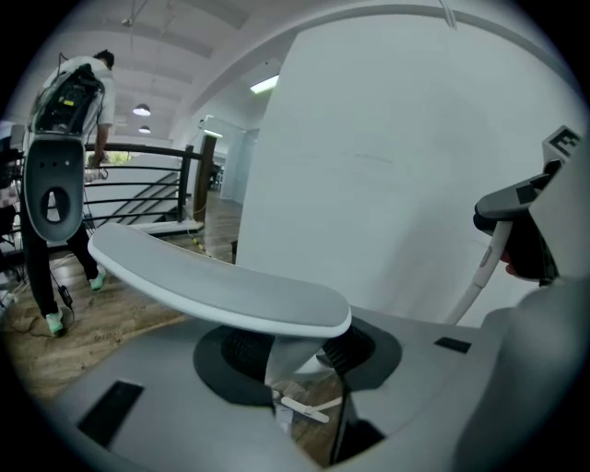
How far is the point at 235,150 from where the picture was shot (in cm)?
372.6

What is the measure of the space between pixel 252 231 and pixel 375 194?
652 millimetres

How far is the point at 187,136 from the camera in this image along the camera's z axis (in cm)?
289.1

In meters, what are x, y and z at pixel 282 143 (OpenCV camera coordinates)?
(-0.066, -0.444, 0.603)

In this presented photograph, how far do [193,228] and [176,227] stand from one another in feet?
0.660

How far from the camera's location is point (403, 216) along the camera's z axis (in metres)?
0.370

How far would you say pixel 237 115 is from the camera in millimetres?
3076

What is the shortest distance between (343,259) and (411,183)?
34.5 centimetres

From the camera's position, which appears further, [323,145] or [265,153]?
[265,153]

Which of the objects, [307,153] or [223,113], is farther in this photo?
[223,113]

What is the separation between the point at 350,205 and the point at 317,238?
0.598 feet

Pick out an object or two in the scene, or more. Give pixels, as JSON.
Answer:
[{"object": "white dustpan handle", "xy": [481, 271]}]

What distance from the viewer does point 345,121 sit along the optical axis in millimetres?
425

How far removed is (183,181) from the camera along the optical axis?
49.81 inches

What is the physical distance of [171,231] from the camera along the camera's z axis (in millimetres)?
1291

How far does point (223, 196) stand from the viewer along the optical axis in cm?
405.8

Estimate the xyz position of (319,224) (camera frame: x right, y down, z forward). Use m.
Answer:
(0.092, -0.041, 0.544)

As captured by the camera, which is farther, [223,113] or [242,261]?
[223,113]
